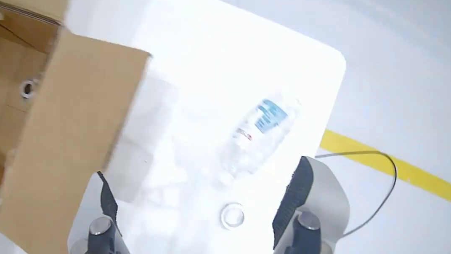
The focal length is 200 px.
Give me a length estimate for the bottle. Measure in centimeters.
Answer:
about 18.7 centimetres
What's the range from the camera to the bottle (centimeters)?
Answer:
about 32.0 centimetres
